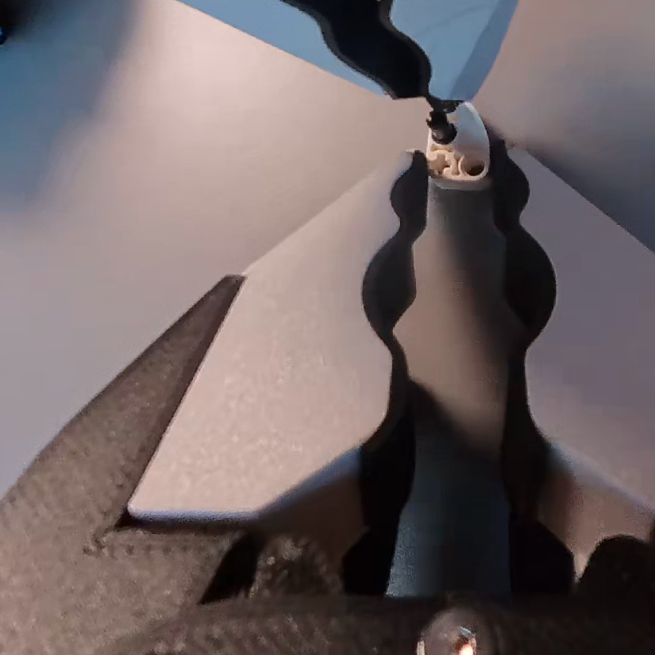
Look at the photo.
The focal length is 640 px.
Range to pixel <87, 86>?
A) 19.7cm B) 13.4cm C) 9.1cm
A
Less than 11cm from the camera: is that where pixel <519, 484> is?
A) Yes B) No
A
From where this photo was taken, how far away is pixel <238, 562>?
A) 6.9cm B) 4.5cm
A
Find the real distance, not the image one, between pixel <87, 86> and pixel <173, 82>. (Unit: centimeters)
2.8cm
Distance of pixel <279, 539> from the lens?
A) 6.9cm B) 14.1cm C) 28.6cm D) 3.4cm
A
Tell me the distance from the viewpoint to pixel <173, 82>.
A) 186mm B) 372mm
A
